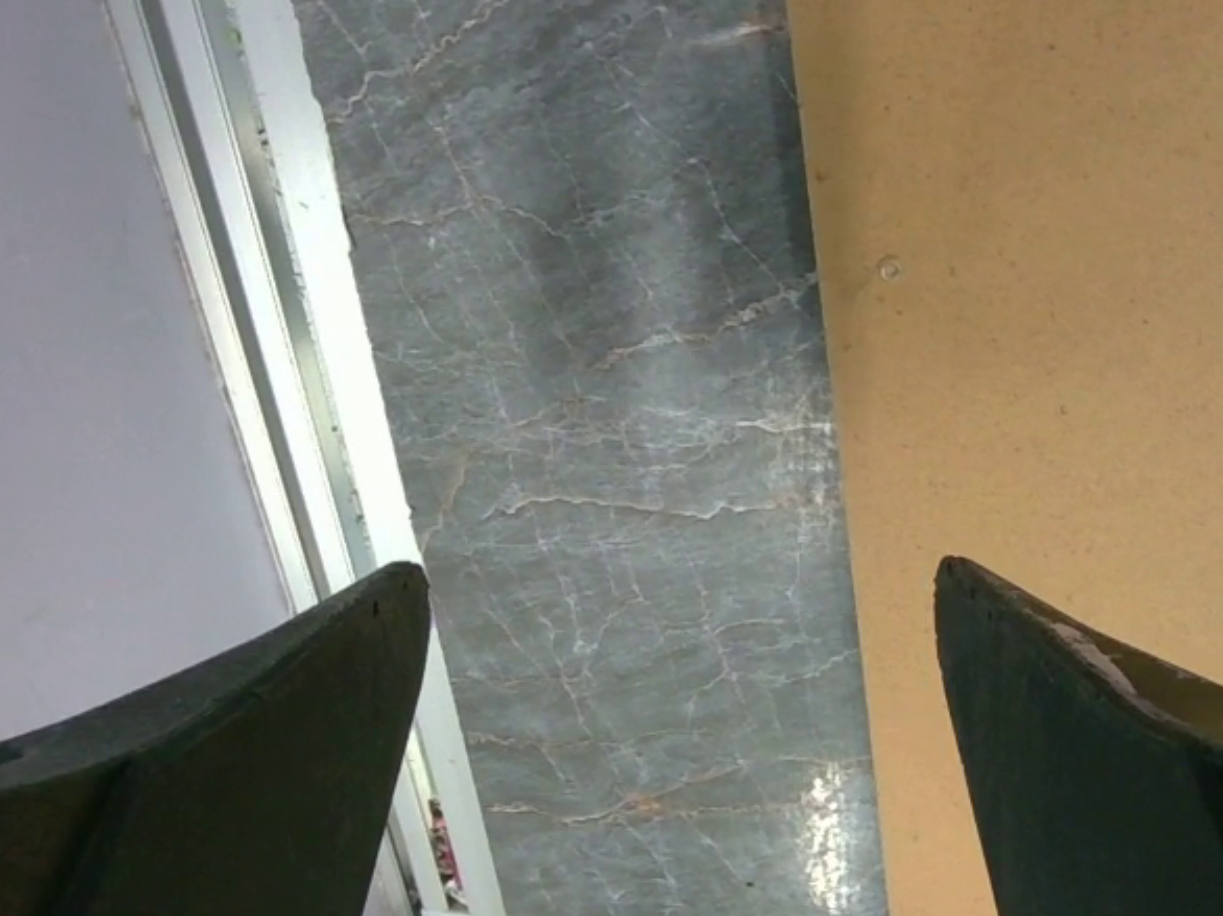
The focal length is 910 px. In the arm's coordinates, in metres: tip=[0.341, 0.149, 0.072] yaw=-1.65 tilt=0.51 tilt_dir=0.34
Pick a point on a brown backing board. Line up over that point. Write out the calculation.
Brown backing board: at (1186, 174)
Spot straight below the gripper: (737, 439)
Offset right in the image ≈ 0.081 m
Offset up in the image ≈ 0.060 m
Image right, in the arm's axes = (cos(yaw), sin(yaw)) = (cos(-1.65), sin(-1.65)) = (-0.079, -0.997)
Image up, in the arm's axes = (-sin(yaw), cos(yaw)) = (0.997, -0.079)
Move = offset right × image right + offset up × image up = 0.081 × (-0.079, -0.997) + 0.060 × (0.997, -0.079) = (0.053, -0.085) m
Goal = tip + move = (0.341, 0.149) + (0.053, -0.085) = (0.394, 0.064) m
Distance to move = √(0.053² + (-0.085)²) = 0.100 m
Lined up to begin with (within 0.02 m)? 0.100 ≥ 0.02, so no
